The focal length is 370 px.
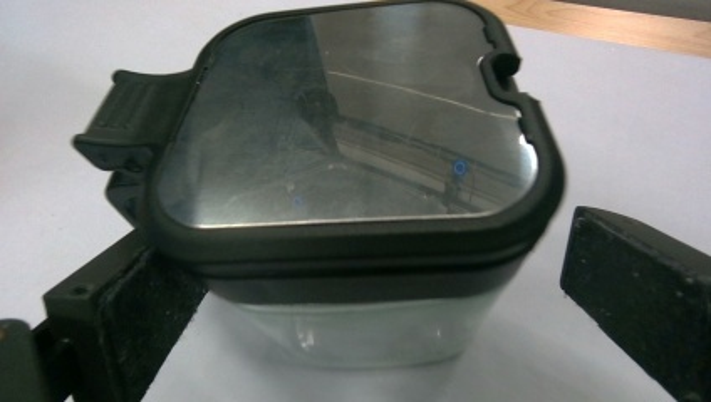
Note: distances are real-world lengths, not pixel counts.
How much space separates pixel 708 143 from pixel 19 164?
334mm

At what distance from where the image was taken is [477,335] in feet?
0.39

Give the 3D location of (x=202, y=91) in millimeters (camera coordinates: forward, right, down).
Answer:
(80, -33, -24)

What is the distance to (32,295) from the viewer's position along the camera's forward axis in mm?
150

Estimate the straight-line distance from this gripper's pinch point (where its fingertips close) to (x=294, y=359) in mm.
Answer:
55

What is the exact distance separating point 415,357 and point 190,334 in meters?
0.08

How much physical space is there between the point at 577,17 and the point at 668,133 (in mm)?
182

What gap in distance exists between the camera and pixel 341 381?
11.7 centimetres

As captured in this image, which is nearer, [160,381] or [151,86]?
[151,86]

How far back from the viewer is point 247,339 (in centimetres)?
12.9

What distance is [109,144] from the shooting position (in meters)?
0.07

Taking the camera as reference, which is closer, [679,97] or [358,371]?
[358,371]

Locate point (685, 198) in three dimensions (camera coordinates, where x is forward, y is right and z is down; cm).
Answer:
(13.6, 12.5, -0.1)

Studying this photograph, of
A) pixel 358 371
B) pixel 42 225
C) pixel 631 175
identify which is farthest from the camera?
pixel 42 225

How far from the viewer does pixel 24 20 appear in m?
0.30

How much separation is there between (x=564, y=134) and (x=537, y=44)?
0.07 meters

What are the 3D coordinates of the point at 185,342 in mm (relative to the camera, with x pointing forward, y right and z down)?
(131, -61, 51)

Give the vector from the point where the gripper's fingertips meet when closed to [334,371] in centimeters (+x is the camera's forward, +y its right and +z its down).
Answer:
(0.6, -1.5, 4.7)

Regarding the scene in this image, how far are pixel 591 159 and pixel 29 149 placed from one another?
0.29 m

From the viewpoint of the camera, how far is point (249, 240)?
0.187 ft

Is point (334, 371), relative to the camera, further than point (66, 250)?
No

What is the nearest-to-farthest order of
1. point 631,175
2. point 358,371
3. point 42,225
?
point 358,371 < point 631,175 < point 42,225

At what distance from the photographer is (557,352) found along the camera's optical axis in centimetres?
11.3

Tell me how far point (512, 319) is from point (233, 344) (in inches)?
3.78

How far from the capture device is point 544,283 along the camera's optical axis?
0.411ft

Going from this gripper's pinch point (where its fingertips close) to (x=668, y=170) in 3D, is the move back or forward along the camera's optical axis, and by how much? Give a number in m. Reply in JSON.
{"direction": "forward", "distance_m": 0.032}

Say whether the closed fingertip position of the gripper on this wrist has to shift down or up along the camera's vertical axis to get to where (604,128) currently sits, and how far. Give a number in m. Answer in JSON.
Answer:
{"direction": "up", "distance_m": 0.041}
